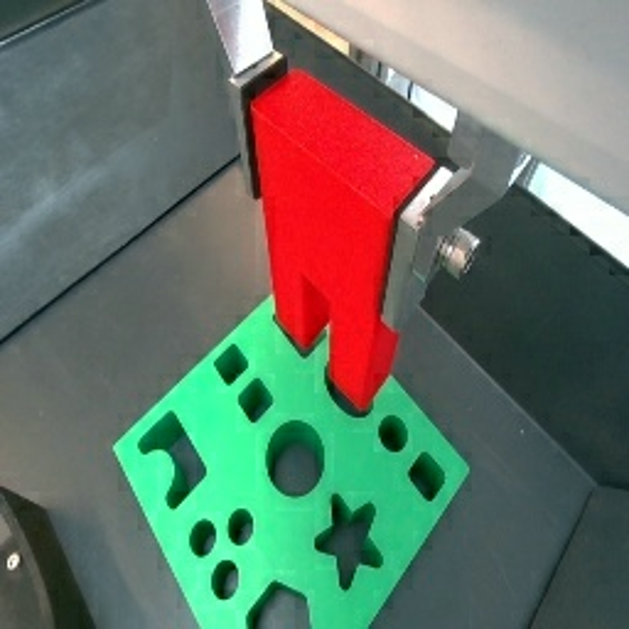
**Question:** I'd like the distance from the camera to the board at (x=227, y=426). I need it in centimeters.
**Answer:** Around 35.6 cm

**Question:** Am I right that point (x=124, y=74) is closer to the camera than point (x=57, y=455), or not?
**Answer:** No

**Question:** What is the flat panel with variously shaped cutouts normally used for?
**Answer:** Fitting matching shapes into holes

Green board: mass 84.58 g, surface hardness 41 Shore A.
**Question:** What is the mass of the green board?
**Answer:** 84.58 g

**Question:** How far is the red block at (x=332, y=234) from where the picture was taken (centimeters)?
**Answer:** Around 13.4 cm

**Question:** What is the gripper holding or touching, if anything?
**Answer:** The gripper is holding a red block with two legs between its metal jaws.

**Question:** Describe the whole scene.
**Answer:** A metal gripper holds a red, two-legged block over a green board with cutouts, including a star and several round and square holes. The board lies on a dark grey surface with dark panels rising around it.

